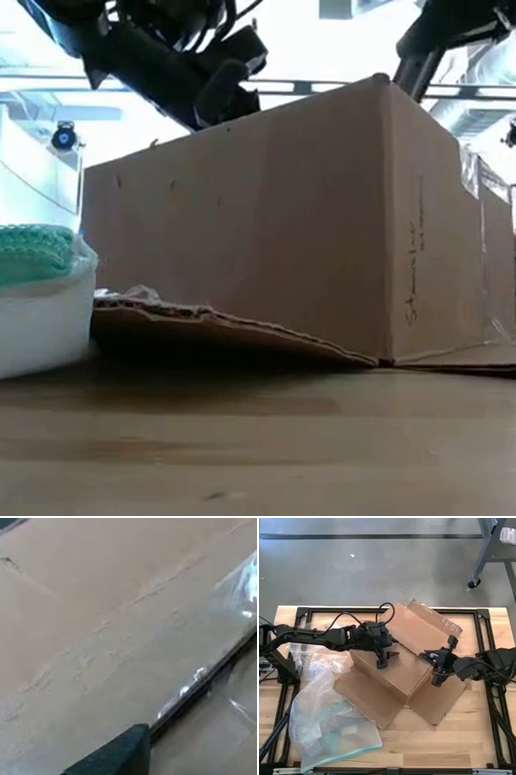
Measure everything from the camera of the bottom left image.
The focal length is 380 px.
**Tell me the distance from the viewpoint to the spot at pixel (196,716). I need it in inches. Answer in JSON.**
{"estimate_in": 4.7}

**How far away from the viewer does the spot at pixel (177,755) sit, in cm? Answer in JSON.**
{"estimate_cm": 11.2}

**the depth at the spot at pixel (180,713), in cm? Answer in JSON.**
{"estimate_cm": 12.2}

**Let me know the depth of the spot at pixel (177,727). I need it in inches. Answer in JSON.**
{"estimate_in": 4.7}

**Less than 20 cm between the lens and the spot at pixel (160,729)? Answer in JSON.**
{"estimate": true}

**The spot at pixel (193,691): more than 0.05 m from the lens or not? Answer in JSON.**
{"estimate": true}

